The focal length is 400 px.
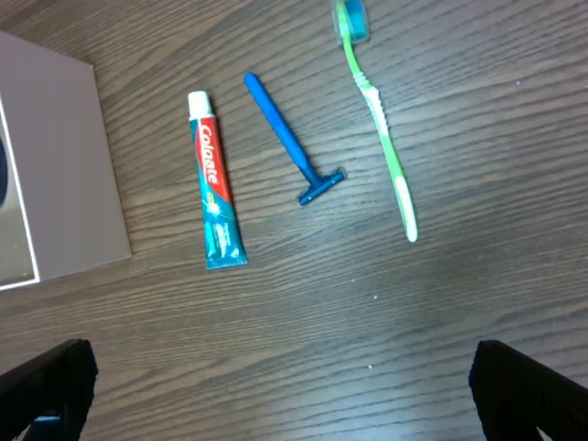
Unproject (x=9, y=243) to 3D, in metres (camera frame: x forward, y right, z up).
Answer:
(0.407, -0.303, -0.024)

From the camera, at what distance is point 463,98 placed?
0.29 meters

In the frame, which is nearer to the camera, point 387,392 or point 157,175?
point 387,392

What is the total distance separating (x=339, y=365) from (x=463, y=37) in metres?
0.27

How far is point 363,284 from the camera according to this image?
316mm

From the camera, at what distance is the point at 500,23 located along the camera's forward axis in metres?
0.28

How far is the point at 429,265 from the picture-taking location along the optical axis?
0.30 meters

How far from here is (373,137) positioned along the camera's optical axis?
30.6 cm

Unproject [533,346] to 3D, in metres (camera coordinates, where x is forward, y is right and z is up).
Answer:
(0.288, 0.170, -0.089)

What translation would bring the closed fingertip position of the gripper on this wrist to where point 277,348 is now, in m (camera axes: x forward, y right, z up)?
(0.245, -0.010, -0.075)

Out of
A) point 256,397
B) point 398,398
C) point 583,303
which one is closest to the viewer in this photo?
point 583,303

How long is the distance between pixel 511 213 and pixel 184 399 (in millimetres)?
320

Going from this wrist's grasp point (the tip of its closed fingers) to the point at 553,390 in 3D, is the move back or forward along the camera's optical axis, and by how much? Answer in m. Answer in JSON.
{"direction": "back", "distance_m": 0.025}

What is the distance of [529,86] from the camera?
0.28m

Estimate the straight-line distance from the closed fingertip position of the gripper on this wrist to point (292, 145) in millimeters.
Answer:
233

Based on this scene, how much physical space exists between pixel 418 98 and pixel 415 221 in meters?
0.09

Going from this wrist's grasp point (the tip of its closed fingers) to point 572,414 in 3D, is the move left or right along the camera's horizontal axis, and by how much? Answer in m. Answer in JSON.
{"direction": "right", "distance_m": 0.049}

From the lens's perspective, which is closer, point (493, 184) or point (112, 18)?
point (493, 184)

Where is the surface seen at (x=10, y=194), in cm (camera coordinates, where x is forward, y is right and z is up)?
(40.1, -29.8, 2.8)

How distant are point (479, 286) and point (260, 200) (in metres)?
0.18

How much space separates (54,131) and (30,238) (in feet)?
0.30

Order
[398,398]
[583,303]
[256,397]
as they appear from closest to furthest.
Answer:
[583,303] → [398,398] → [256,397]

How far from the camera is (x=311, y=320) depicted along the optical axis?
1.081ft

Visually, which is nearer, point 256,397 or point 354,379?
point 354,379

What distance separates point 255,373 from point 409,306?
14.5 cm

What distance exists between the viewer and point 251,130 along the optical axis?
330 mm

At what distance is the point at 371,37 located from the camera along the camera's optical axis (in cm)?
30.0
